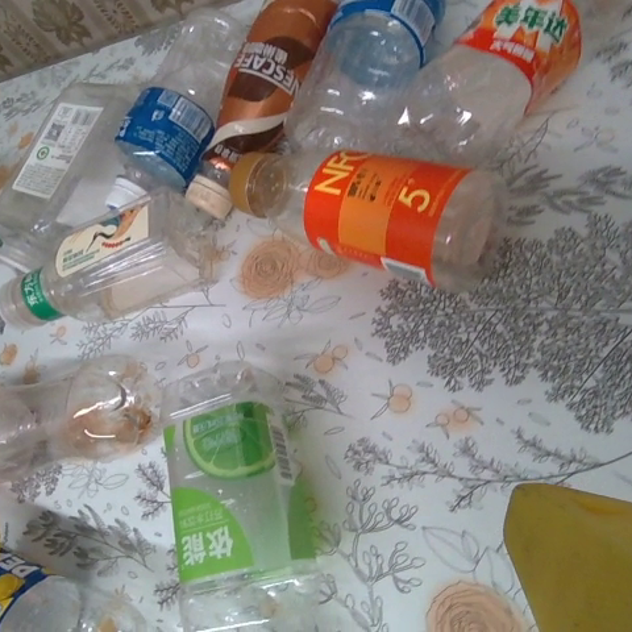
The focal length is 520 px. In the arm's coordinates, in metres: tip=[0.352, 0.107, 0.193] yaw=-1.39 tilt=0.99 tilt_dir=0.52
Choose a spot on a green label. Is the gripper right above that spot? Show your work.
Green label: pixel (235, 494)
Where the gripper would land: (425, 546)
Error right in the picture: about -0.068 m
Error up in the picture: about 0.022 m
Picture right, in the arm's axes = (cos(yaw), sin(yaw)) = (cos(-1.39), sin(-1.39)) = (0.180, -0.984)
Picture up, in the arm's axes = (-sin(yaw), cos(yaw)) = (0.984, 0.180)
Move = error right * picture right + error up * picture up = -0.068 * (0.180, -0.984) + 0.022 * (0.984, 0.180) = (0.009, 0.071) m
New position = tip + move = (0.352, 0.107) + (0.009, 0.071) = (0.361, 0.178) m
Distance to move = sqrt(0.009^2 + 0.071^2) = 0.072 m
Lined up (within 0.02 m)? 0.072 >= 0.02, so no
